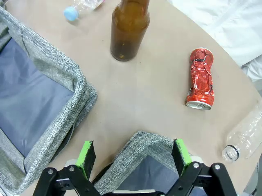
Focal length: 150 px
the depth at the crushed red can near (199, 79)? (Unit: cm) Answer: Approx. 26.2 centimeters
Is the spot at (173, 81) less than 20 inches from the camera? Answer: Yes
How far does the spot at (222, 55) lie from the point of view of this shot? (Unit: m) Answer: Approx. 0.326 meters
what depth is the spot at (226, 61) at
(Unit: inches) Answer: Approx. 12.8 inches
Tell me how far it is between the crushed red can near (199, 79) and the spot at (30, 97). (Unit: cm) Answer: Approx. 32.8 centimeters
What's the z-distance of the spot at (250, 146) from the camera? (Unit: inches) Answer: Approx. 11.9 inches
